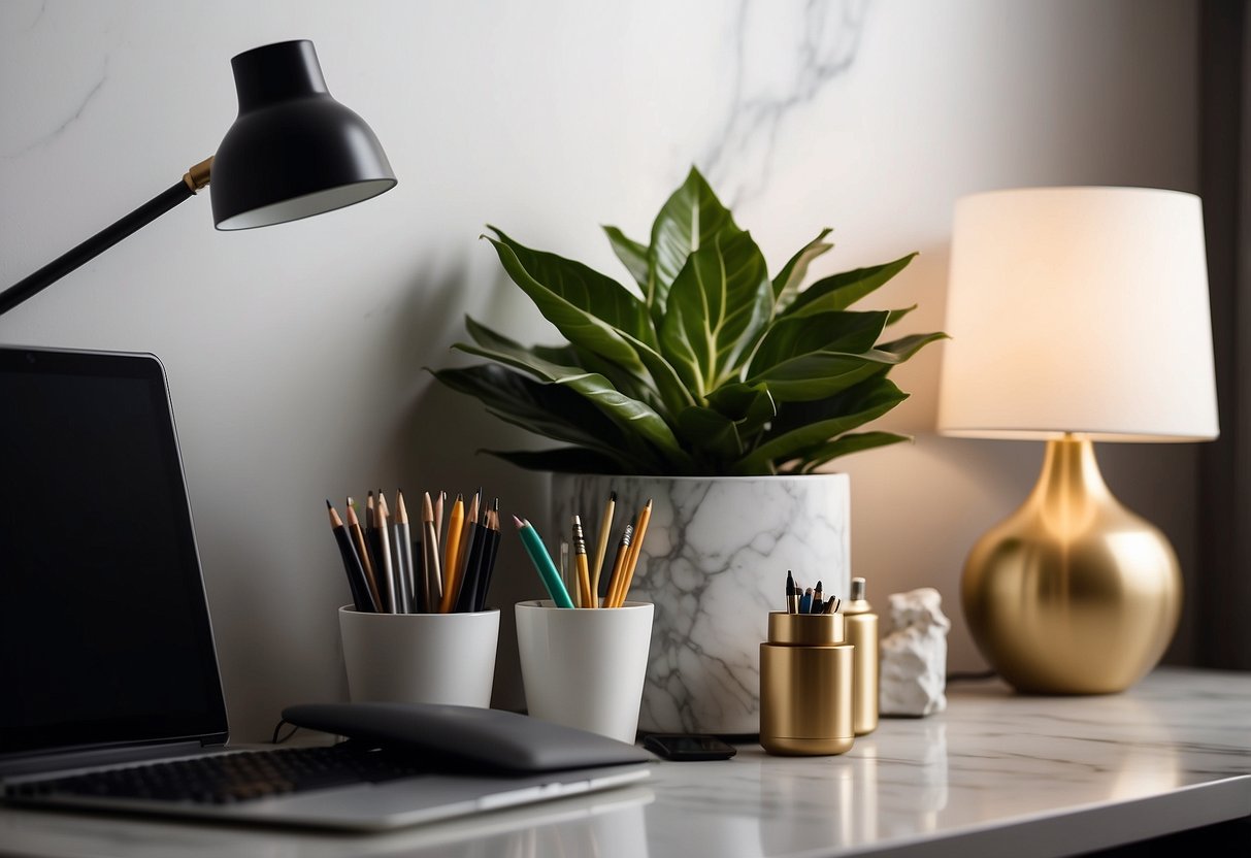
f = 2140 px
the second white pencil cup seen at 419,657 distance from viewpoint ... 4.5 ft.
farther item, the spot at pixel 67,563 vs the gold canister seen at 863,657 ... The gold canister seen at 863,657.
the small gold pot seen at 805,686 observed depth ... 4.7 ft.
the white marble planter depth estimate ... 4.9 ft.
